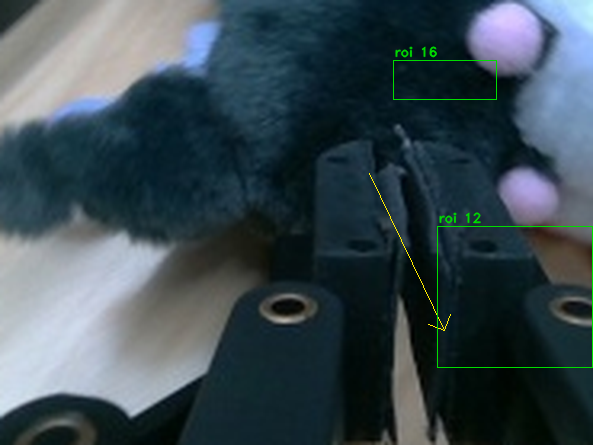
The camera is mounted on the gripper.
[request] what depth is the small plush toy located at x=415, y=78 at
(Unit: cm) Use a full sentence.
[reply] The photo places the small plush toy located at x=415, y=78 at a depth of 9.8 cm.
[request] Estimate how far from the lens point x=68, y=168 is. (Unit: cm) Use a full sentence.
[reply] The estimated depth of point x=68, y=168 from the camera is 9.4 cm.
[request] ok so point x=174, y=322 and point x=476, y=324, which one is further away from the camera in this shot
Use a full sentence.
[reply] Of point x=174, y=322 and point x=476, y=324, the one sitting further away is point x=174, y=322.
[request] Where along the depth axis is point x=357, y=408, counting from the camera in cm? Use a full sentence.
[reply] Point x=357, y=408 has a depth from the camera of 7.4 cm.
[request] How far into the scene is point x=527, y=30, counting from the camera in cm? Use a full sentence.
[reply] Point x=527, y=30 has a depth from the camera of 9.2 cm.
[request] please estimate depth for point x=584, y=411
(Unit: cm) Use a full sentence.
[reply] From where the picture was taken, point x=584, y=411 is about 5.5 cm away.
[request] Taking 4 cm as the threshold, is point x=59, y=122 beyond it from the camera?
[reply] Yes
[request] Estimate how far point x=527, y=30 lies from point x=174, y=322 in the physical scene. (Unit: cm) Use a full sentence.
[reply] Measured in 3D, the distance from point x=174, y=322 to point x=527, y=30 is 8.5 cm.
